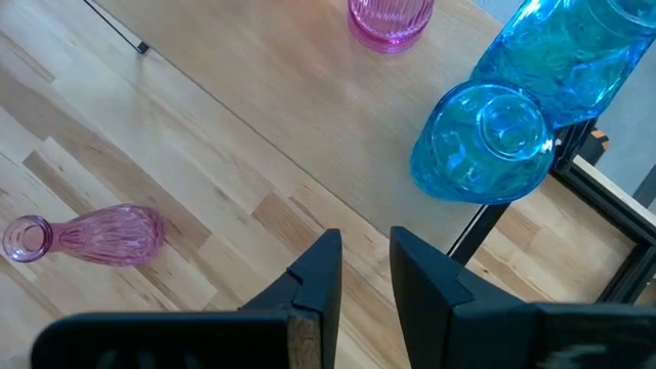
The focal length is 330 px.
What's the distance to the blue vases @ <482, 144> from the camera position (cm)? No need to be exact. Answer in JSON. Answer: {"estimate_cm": 16}
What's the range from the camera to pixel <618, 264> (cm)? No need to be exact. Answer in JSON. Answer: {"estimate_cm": 39}
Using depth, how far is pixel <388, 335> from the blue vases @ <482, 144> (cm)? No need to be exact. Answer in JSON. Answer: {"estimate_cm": 29}
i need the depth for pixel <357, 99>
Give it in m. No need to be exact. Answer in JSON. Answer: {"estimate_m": 0.26}
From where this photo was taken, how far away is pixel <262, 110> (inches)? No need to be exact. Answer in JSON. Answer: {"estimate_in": 10}
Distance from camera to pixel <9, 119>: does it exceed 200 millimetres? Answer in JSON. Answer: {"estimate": true}
